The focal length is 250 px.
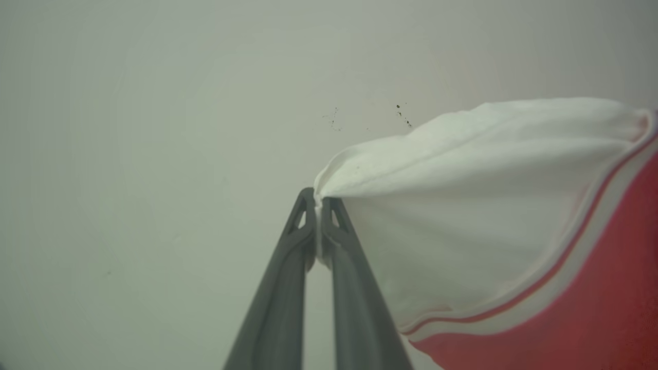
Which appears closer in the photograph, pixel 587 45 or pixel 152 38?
pixel 587 45

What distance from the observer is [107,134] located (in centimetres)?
39.2

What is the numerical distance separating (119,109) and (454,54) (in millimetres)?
535

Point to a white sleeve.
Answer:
(462,205)

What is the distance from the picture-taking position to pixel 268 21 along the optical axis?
407mm

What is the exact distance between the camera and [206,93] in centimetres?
40.3

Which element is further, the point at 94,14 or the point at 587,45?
the point at 94,14

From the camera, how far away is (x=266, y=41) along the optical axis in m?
0.407

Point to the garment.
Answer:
(606, 287)

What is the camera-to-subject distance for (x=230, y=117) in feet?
1.330

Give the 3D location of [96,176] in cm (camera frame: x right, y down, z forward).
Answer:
(-37.0, 0.0, 38.8)

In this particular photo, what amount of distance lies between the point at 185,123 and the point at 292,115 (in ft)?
0.563

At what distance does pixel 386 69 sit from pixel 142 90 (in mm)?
398

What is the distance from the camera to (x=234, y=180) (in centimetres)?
40.7

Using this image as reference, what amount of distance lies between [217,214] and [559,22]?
1.848 feet

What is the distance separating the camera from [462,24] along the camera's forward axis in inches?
15.47

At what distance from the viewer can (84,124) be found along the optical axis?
1.283 feet

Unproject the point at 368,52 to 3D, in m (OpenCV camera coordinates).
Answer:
(0.064, -0.203, 0.412)

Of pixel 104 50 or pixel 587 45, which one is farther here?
pixel 104 50
